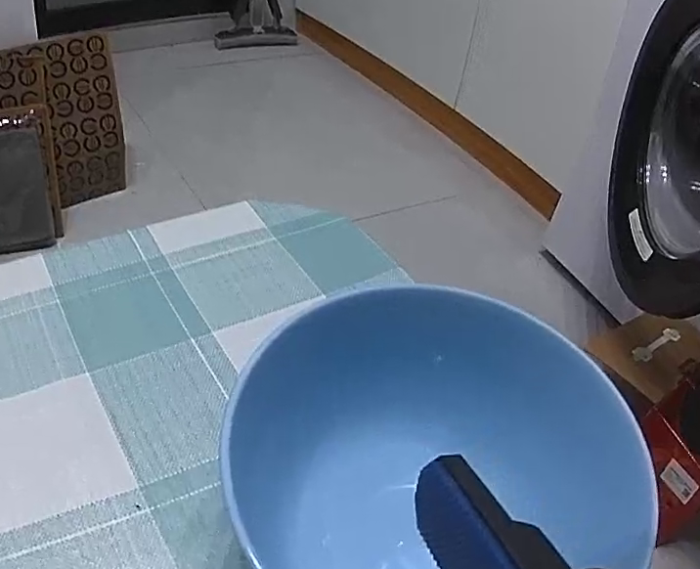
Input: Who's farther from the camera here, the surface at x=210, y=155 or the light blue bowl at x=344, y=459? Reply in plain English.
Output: The farther one is the surface at x=210, y=155.
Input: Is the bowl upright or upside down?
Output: The bowl is upright, with its open side facing up.
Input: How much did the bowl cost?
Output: I can't tell what the bowl cost from this photo.
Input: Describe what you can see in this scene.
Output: A light blue bowl is in front of the camera, next to a surface covered with a teal and white checked cloth. Behind it is a pale tiled floor, with a patterned brown cardboard item on the left and a machine with a round glass door on the right. White panels with a wood-coloured strip along the bottom run along the far side.
